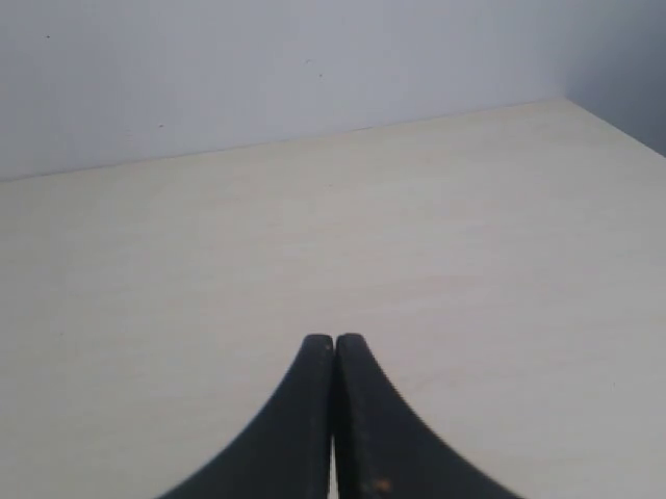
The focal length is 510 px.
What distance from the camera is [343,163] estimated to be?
62.4cm

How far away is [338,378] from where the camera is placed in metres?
0.10

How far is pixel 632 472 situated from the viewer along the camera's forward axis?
280 millimetres

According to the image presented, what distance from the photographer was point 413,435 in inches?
3.01

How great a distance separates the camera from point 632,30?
701 millimetres

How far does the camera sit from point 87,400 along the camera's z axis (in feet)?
1.14

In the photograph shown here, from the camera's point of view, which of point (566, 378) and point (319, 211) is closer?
point (566, 378)

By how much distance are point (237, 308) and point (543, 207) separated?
0.31 metres

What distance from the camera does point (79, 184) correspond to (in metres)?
0.63

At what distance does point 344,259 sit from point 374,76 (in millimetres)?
315

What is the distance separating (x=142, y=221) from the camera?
54.5cm

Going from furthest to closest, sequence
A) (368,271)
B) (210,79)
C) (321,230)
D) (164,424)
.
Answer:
(210,79), (321,230), (368,271), (164,424)

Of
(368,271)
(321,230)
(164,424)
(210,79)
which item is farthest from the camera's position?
(210,79)

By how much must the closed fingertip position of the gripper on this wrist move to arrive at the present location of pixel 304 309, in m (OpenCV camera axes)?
(-0.021, 0.032, 0.289)

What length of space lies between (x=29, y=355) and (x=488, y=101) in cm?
62.3

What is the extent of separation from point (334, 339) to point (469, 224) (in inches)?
7.63

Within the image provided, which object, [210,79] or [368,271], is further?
[210,79]

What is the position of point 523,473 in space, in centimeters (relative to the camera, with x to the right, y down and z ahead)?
(10.6, 13.4, 28.4)

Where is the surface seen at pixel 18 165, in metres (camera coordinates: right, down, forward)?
(-0.400, -0.082, 0.661)

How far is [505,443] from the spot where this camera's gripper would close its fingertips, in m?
0.23

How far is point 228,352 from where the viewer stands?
376mm

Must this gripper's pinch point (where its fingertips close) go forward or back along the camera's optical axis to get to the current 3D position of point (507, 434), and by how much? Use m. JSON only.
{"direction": "forward", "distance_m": 0.185}

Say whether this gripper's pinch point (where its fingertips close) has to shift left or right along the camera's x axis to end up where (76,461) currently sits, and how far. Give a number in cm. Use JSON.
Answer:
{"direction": "left", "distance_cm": 15.2}

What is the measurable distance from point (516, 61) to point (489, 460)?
56.3 cm

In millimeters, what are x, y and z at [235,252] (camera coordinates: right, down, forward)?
(-90, 21, 483)

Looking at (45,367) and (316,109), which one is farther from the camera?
(316,109)

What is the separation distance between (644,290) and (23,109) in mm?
678
